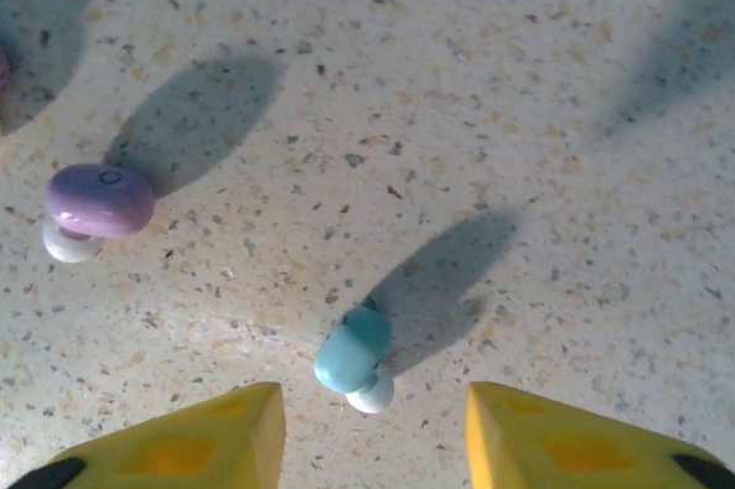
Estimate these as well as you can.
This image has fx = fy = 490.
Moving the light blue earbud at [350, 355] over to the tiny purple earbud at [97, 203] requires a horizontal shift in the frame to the left.
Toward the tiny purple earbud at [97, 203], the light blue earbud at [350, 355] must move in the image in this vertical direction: up.
